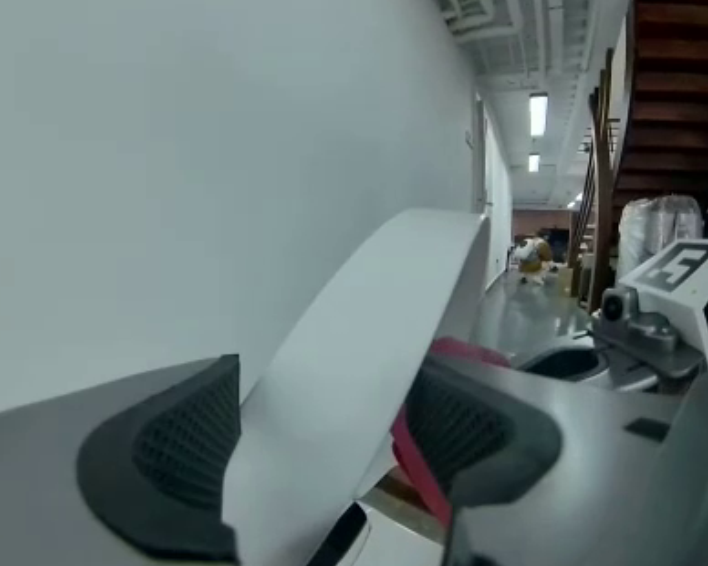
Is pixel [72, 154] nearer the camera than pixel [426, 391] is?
nope
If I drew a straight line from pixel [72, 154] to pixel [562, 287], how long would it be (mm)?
approximately 4578 mm
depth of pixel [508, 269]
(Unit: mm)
approximately 5331 mm
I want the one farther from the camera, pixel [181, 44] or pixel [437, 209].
pixel [437, 209]
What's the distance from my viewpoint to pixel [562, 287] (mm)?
approximately 3434 mm
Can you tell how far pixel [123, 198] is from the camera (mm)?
approximately 290 mm
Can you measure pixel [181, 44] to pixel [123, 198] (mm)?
approximately 266 mm
